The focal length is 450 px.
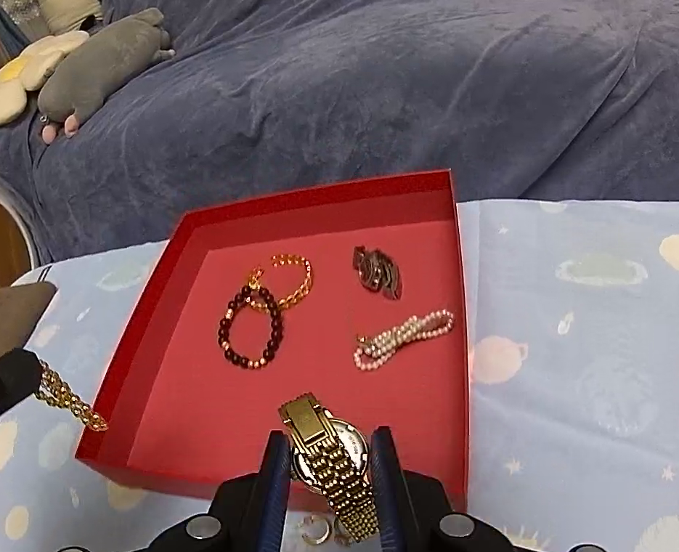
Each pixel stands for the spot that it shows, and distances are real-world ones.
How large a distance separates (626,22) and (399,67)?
0.456m

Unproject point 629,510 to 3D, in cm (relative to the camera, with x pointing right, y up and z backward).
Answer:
(15.6, -11.8, -17.5)

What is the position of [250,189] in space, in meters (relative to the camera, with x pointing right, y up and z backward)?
(-0.179, 0.178, -0.893)

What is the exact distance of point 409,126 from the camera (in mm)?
738

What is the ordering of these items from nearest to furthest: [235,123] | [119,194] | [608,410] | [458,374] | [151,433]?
[608,410]
[458,374]
[151,433]
[235,123]
[119,194]

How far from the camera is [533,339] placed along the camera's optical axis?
0.263 m

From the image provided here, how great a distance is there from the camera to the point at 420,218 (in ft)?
1.197

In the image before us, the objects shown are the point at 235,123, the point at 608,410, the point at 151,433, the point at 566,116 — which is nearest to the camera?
the point at 608,410

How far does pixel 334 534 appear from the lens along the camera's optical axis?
8.50 inches

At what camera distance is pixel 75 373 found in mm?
364

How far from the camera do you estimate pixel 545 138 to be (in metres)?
0.676

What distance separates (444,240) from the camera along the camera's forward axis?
347 millimetres

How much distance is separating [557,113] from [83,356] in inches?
29.61

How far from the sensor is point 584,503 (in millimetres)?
188

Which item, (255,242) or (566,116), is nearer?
(255,242)

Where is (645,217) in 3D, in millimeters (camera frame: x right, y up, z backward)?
(254, 56, -308)

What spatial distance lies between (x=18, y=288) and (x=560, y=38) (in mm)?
910

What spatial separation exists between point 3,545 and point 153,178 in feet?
2.638

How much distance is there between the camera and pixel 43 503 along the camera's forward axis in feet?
0.894

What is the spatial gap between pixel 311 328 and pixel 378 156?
1.739 feet

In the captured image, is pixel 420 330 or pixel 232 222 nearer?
pixel 420 330

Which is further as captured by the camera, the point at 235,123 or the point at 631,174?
the point at 235,123

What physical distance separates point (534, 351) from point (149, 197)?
90.8 centimetres
